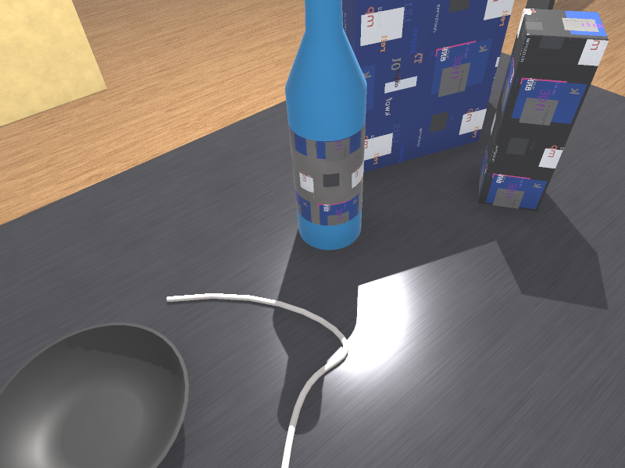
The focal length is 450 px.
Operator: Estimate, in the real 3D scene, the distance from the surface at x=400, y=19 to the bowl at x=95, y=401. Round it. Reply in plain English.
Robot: The surface at x=400, y=19 and the bowl at x=95, y=401 are 49 centimetres apart.
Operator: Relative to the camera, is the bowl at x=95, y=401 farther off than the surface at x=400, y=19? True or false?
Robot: False
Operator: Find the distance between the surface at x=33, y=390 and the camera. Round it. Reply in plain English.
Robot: As far as I can tell, the surface at x=33, y=390 is 40 centimetres from the camera.
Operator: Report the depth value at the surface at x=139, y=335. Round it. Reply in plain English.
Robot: From the lens, the surface at x=139, y=335 is about 42 centimetres away.
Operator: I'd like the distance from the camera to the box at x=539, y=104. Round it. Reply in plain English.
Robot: In camera coordinates, the box at x=539, y=104 has a depth of 46 centimetres.
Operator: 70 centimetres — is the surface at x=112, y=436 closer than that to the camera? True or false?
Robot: True
